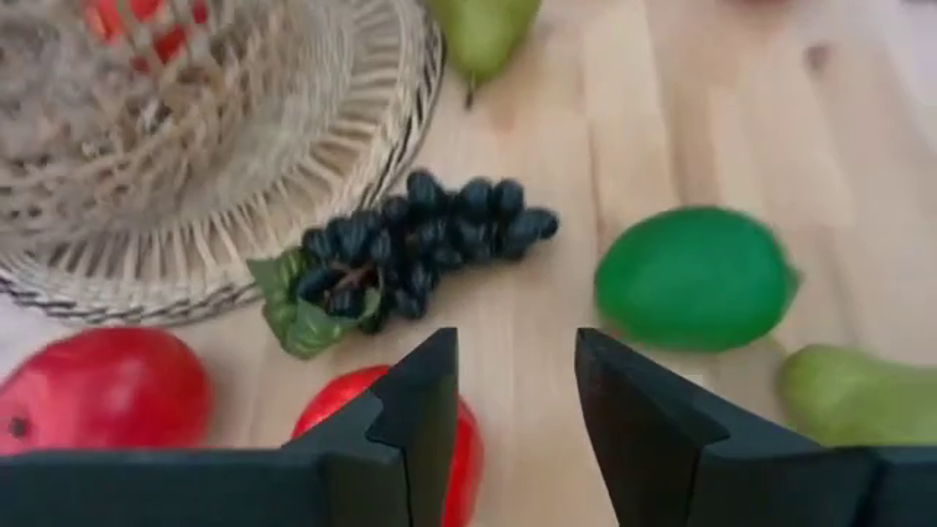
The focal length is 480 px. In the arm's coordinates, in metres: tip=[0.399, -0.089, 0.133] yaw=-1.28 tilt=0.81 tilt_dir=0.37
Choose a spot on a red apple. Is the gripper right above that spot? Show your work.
Red apple: at (464, 466)
Spot straight below the gripper: (517, 429)
Error right in the image ≈ -0.021 m
Error up in the image ≈ -0.020 m
Image right, in the arm's axes = (cos(yaw), sin(yaw)) = (cos(-1.28), sin(-1.28)) = (0.287, -0.958)
Image up, in the arm's axes = (-sin(yaw), cos(yaw)) = (0.958, 0.287)
Move = error right × image right + error up × image up = -0.021 × (0.287, -0.958) + (-0.020) × (0.958, 0.287) = (-0.025, 0.014) m
Target = tip + move = (0.399, -0.089) + (-0.025, 0.014) = (0.374, -0.075) m
Length of the move = √((-0.025)² + 0.014²) = 0.029 m
Lined up (within 0.02 m)? 0.029 ≥ 0.02, so no
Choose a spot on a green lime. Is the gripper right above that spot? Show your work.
Green lime: at (696, 278)
Spot straight below the gripper: (517, 429)
Error right in the image ≈ 0.074 m
Error up in the image ≈ 0.049 m
Image right, in the arm's axes = (cos(yaw), sin(yaw)) = (cos(-1.28), sin(-1.28)) = (0.287, -0.958)
Image up, in the arm's axes = (-sin(yaw), cos(yaw)) = (0.958, 0.287)
Move = error right × image right + error up × image up = 0.074 × (0.287, -0.958) + 0.049 × (0.958, 0.287) = (0.068, -0.057) m
Target = tip + move = (0.399, -0.089) + (0.068, -0.057) = (0.467, -0.146) m
Length of the move = √(0.068² + (-0.057)²) = 0.089 m
Lined up (within 0.02 m)? 0.089 ≥ 0.02, so no
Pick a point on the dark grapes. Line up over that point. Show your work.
Dark grapes: at (417, 251)
Spot straight below the gripper: (517, 429)
Error right in the image ≈ -0.047 m
Error up in the image ≈ 0.084 m
Image right, in the arm's axes = (cos(yaw), sin(yaw)) = (cos(-1.28), sin(-1.28)) = (0.287, -0.958)
Image up, in the arm's axes = (-sin(yaw), cos(yaw)) = (0.958, 0.287)
Move = error right × image right + error up × image up = -0.047 × (0.287, -0.958) + 0.084 × (0.958, 0.287) = (0.067, 0.069) m
Target = tip + move = (0.399, -0.089) + (0.067, 0.069) = (0.466, -0.020) m
Length of the move = √(0.067² + 0.069²) = 0.096 m
Lined up to begin with (within 0.02 m)? 0.096 ≥ 0.02, so no
